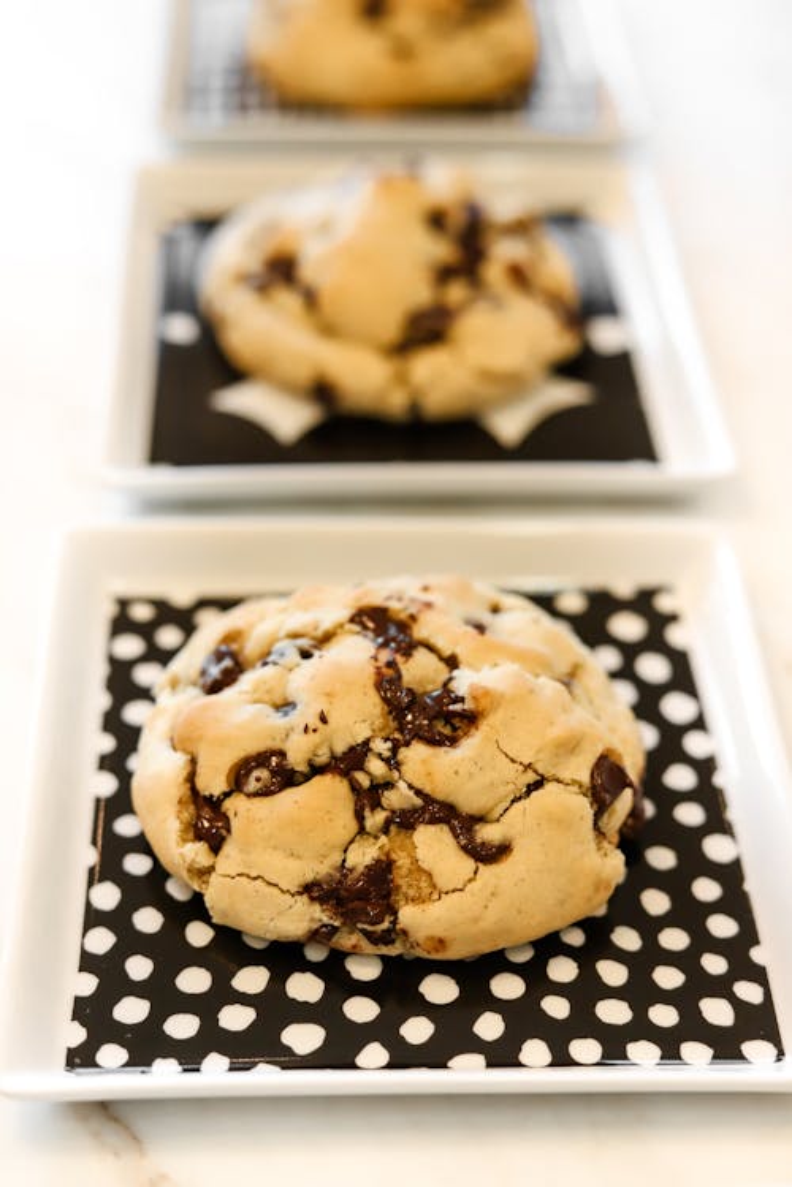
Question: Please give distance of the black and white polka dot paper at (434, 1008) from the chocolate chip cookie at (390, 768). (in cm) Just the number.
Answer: 3.9

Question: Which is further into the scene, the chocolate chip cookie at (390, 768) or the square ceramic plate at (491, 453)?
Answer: square ceramic plate

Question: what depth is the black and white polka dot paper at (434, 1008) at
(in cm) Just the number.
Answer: 33.4

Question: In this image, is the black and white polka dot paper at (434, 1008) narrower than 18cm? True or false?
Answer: True

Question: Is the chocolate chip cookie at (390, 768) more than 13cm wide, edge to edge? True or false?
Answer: False

